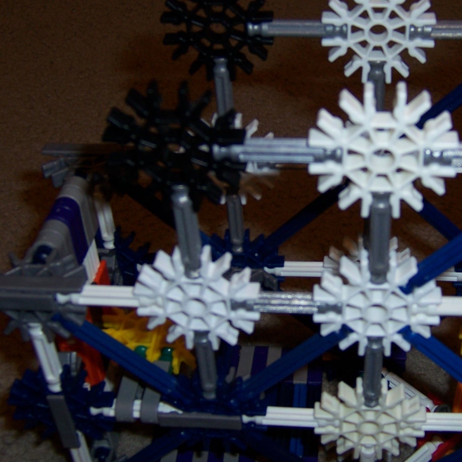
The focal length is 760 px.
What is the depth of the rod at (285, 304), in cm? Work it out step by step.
Endpoints: (231, 302), (339, 306)
True span ≈ 3.3 cm
Span in pixels = √((339 − 231)² + (306 − 302)²) = 108 px
Distance = focal length × true span / span in pixels = 760 × 3.3 / 108 = 23.2 cm
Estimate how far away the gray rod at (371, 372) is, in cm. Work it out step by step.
Endpoints: (375, 337), (370, 407)
True span ≈ 2.2 cm
Span in pixels = √((375 − 370)² + (407 − 337)²) = 70 px
Distance = focal length × true span / span in pixels = 760 × 2.2 / 70 = 23.9 cm
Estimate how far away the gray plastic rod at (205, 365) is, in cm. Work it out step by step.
Endpoints: (201, 331), (212, 399)
True span ≈ 2.3 cm
Span in pixels = √((212 − 201)² + (399 − 331)²) = 69 px
Distance = focal length × true span / span in pixels = 760 × 2.3 / 69 = 25.3 cm
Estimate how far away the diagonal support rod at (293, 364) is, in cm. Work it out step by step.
Endpoints: (238, 398), (343, 330)
True span ≈ 4.1 cm
Span in pixels = √((343 − 238)² + (398 − 330)²) = 125 px
Distance = focal length × true span / span in pixels = 760 × 4.1 / 125 = 24.9 cm
